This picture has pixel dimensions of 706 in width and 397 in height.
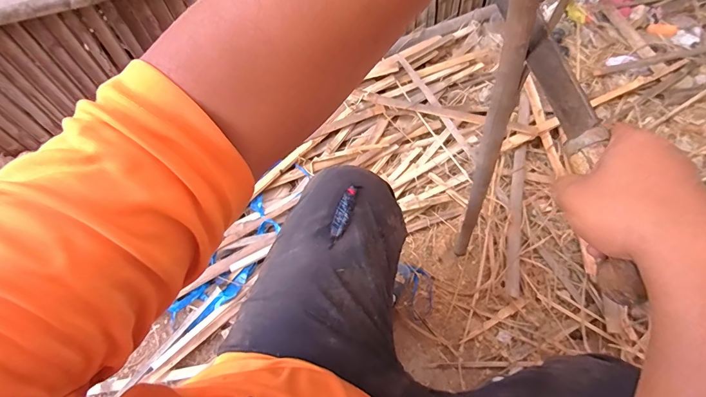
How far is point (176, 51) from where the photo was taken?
20.3cm

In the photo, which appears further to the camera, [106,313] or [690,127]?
[690,127]

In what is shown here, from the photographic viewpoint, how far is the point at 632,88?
1.098 m

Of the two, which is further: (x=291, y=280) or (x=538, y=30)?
(x=291, y=280)

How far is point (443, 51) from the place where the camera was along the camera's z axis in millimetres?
1188

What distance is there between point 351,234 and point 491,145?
0.215m

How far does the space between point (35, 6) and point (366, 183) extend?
30.36 inches

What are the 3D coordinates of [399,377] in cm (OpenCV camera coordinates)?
(5.8, 22.3, 47.3)

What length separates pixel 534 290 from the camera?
87.1cm

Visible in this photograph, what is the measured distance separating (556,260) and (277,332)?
70.6 cm

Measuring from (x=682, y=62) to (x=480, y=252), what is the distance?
2.895ft

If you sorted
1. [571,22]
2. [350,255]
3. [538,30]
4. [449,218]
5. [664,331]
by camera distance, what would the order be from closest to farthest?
[664,331]
[538,30]
[350,255]
[449,218]
[571,22]

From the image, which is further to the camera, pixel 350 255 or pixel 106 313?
pixel 350 255

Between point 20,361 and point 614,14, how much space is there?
5.521 ft

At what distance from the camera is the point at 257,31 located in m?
0.196

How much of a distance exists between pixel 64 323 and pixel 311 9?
19.3 cm

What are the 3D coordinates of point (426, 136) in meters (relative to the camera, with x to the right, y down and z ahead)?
(0.206, -0.173, 1.070)

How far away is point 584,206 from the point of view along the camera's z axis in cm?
24.3

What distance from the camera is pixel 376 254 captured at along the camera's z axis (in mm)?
530

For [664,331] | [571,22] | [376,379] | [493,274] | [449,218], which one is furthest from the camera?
[571,22]

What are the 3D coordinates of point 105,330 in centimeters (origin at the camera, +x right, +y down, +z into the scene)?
(-12.7, 6.8, 19.5)

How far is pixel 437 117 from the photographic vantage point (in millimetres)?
1063

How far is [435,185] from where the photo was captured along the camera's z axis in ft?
3.319
